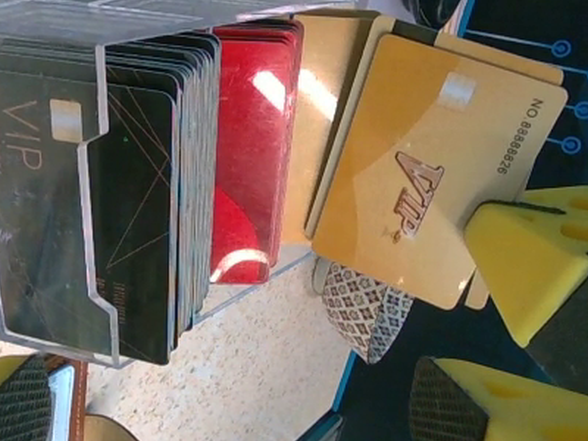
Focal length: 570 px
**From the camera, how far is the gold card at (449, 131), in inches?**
Around 6.9 in.

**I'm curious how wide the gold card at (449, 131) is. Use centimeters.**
Around 5.3 cm.

